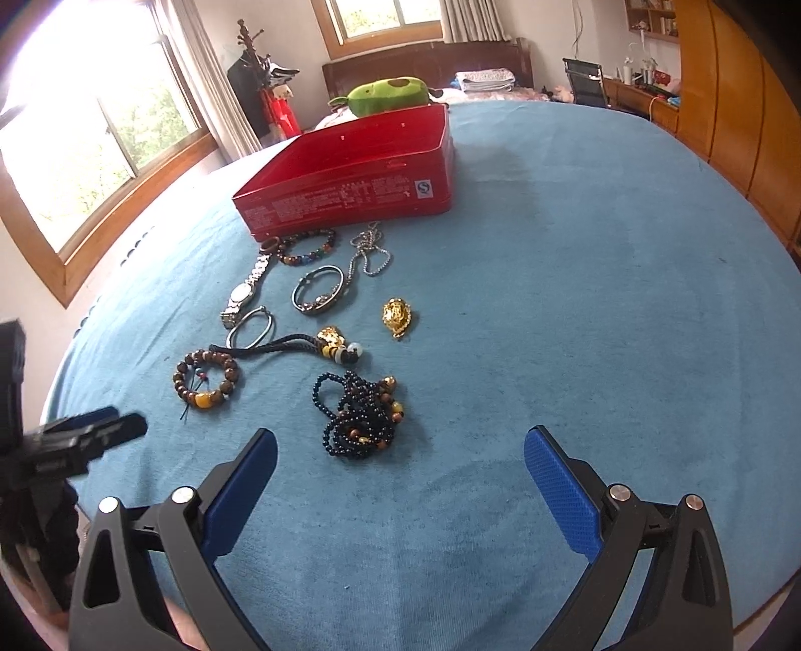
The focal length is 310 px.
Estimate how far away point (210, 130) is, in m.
1.408
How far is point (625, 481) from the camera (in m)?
0.121
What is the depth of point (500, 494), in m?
0.138
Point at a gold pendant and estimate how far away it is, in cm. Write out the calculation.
Position in the image: (397, 318)
Opposite edges: (386, 327), (409, 304)
Size in the image = sqrt((409 - 386)^2 + (327 - 304)^2) = 33 px
True size: about 2.3 cm
Depth = focal length * true size / size in the image = 310 * 2.3 / 33 = 21.6 cm
